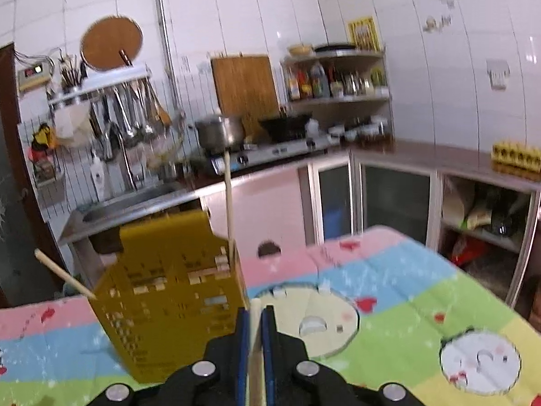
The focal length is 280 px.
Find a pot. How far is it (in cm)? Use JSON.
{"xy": [218, 131], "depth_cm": 127.1}
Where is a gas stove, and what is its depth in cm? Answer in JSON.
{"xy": [251, 156], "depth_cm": 126.4}
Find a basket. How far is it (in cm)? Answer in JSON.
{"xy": [170, 294], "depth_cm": 23.7}
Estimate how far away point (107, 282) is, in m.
0.278
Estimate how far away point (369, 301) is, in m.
0.337
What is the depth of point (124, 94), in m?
1.252
